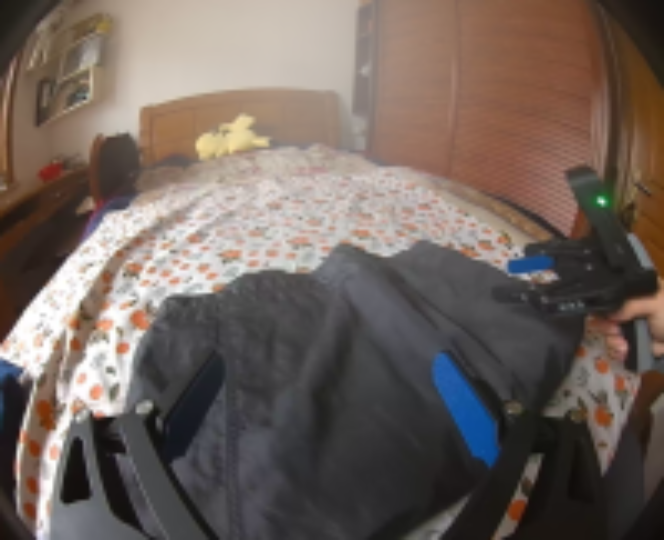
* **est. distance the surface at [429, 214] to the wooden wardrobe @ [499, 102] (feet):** 2
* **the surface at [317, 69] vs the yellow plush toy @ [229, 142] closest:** yellow plush toy @ [229, 142]
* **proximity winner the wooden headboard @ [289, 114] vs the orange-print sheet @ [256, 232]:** orange-print sheet
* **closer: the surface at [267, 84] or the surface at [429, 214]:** surface at [429, 214]
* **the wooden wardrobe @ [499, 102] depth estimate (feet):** 2
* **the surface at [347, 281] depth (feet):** 1
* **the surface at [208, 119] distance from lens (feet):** 5
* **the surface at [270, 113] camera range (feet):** 5
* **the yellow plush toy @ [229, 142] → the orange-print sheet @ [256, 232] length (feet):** 4
